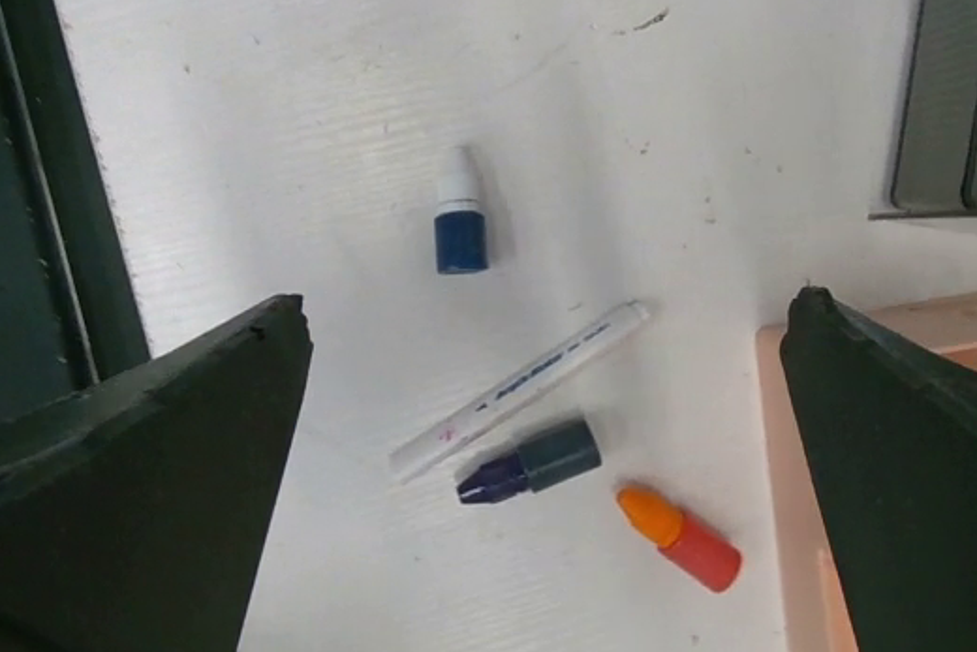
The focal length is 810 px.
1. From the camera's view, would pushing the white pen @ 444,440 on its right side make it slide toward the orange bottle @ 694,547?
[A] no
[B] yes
[A]
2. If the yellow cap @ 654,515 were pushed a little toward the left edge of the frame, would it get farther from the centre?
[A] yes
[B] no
[B]
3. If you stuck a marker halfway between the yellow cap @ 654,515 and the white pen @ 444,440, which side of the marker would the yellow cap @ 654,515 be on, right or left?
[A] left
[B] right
[B]
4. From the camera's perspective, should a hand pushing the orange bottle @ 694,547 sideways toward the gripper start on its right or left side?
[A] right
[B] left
[A]
